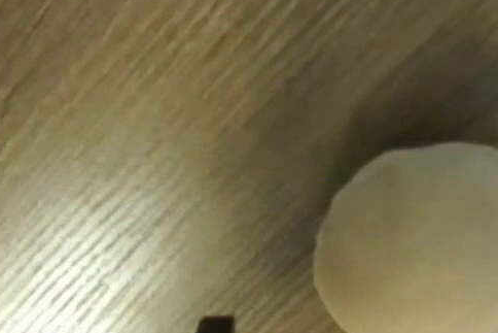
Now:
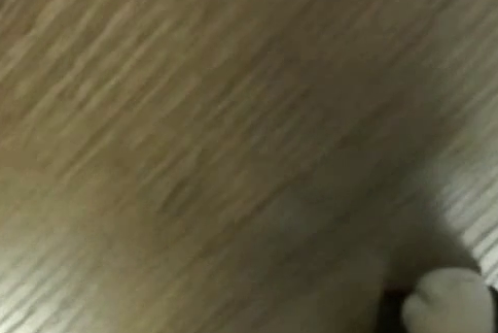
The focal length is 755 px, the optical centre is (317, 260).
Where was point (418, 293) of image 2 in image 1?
moved
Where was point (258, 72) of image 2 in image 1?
out of view
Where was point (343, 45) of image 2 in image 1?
out of view
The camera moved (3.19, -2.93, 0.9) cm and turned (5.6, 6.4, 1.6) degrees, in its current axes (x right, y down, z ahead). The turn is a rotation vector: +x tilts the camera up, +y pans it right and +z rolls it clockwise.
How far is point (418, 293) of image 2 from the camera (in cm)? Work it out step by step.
Match in image 1: it moved, so can't triangulate
Depth ≈ 16.5 cm
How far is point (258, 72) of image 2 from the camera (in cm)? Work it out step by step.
Match in image 1: out of view, so can't triangulate
Depth ≈ 14.2 cm
